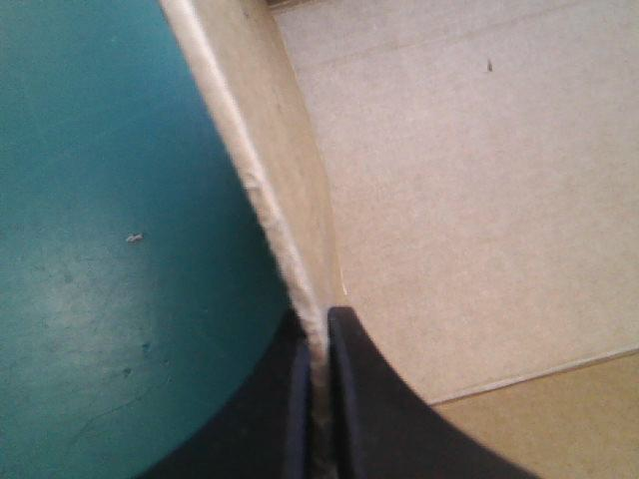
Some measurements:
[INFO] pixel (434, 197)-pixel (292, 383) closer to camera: pixel (292, 383)
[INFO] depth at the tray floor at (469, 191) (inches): 8.9
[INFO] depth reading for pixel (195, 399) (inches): 9.2
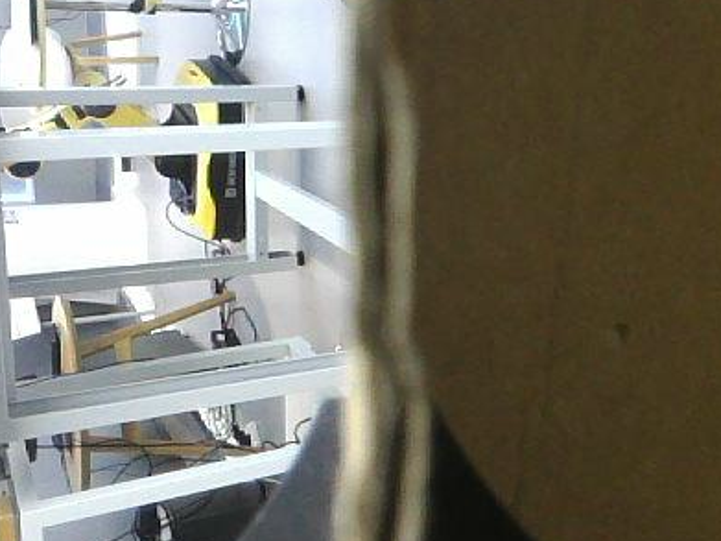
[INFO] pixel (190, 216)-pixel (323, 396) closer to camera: pixel (323, 396)
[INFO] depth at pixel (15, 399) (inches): 68.0
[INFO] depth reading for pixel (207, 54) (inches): 121.6
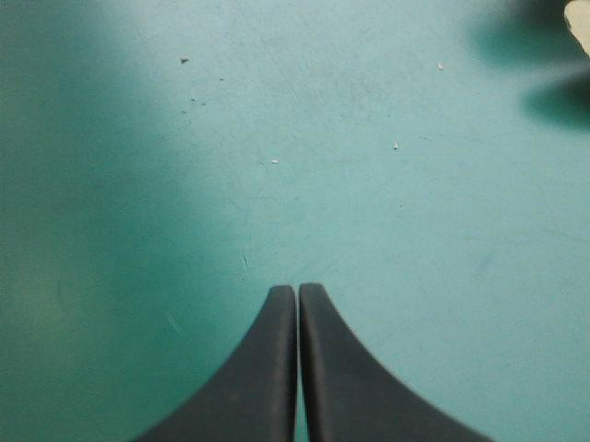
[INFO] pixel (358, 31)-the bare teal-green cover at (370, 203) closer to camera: bare teal-green cover at (370, 203)
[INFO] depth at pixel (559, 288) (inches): 10.1
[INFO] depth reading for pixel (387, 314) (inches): 10.0
